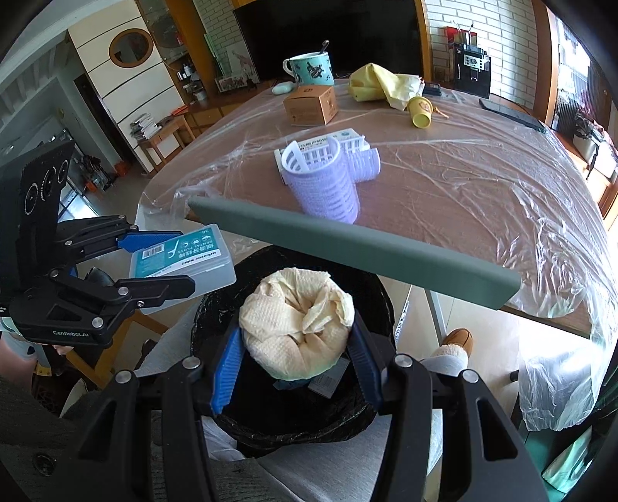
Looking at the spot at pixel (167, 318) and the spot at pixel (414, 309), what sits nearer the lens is the spot at pixel (414, 309).
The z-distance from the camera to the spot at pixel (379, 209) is 18.3 cm.
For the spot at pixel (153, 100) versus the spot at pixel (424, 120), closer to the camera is the spot at pixel (424, 120).
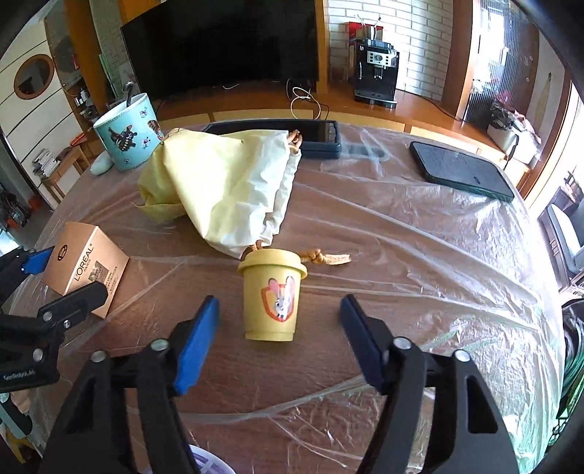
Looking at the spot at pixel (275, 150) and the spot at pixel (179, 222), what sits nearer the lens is the spot at pixel (275, 150).
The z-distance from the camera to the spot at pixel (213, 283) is 13.8 cm.
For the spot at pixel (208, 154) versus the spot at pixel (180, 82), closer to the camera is the spot at pixel (208, 154).
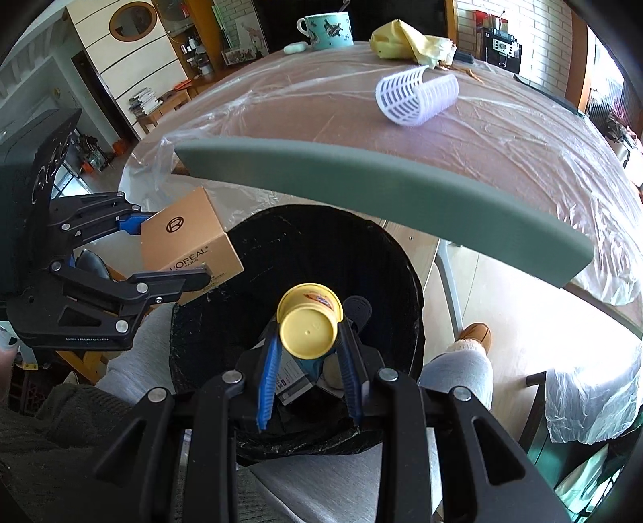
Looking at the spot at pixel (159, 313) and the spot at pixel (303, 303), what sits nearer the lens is the spot at pixel (303, 303).
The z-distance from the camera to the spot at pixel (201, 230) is 14.4 cm.
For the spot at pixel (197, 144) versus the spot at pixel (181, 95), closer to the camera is the spot at pixel (197, 144).
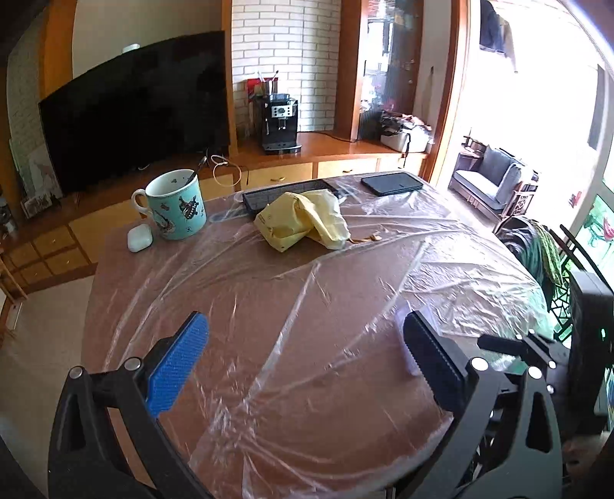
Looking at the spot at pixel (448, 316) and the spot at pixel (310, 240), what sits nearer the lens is the spot at pixel (448, 316).
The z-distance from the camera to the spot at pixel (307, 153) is 133.7 cm.
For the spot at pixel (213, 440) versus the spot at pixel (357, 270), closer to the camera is the spot at pixel (213, 440).
